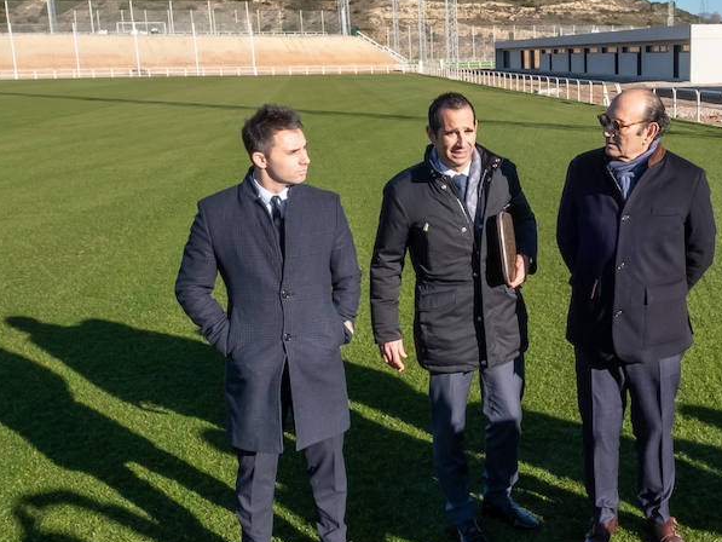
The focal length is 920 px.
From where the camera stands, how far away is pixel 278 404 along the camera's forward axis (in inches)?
128

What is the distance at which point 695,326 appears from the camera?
247 inches

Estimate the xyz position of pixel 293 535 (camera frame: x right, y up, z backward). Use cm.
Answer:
(-27, -110, -388)

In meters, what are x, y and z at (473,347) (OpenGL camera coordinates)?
(0.44, -0.30, -3.53)

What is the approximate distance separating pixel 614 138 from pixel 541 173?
11.0 meters

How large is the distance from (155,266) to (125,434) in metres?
4.10

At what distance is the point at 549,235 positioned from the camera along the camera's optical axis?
965 cm

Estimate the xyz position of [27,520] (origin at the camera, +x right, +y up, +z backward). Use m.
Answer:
(-1.42, -1.07, -4.12)

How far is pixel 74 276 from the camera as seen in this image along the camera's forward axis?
8.68 meters

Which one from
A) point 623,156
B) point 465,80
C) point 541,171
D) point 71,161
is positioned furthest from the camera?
point 465,80

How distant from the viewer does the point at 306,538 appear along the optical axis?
151 inches

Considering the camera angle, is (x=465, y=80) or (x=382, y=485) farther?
(x=465, y=80)

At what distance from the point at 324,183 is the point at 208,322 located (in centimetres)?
1066

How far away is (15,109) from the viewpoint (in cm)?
3301

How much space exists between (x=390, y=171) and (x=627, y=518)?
1140 centimetres

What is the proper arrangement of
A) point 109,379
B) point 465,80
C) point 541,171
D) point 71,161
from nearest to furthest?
point 109,379, point 541,171, point 71,161, point 465,80

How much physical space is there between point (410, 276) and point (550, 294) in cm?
162

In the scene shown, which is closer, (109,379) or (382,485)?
(382,485)

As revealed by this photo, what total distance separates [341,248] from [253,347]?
475 mm

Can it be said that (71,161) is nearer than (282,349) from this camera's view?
No

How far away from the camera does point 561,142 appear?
18.6m

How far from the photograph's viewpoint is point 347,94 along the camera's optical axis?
4042 cm

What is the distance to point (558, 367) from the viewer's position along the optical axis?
18.4 ft
